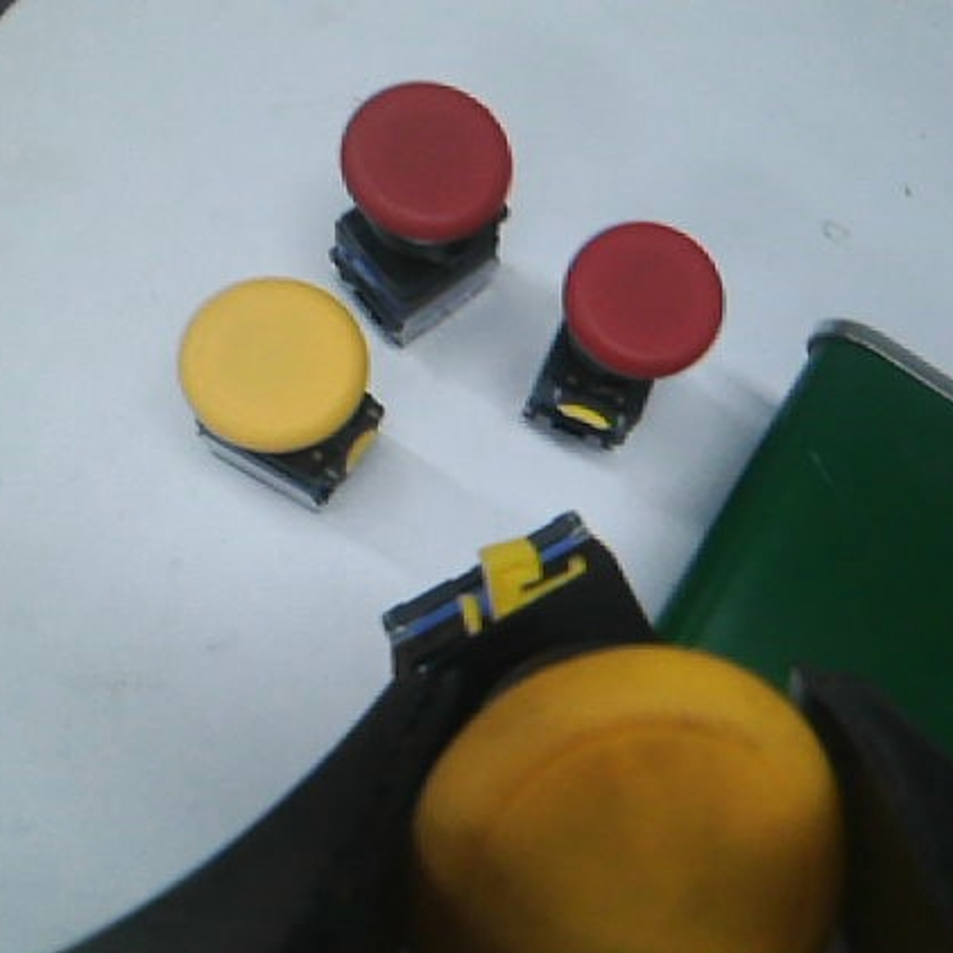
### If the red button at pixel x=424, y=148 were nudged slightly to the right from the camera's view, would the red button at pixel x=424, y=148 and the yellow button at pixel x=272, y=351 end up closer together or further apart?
further apart

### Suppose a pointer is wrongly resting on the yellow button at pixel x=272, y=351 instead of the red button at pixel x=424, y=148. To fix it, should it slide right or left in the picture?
right

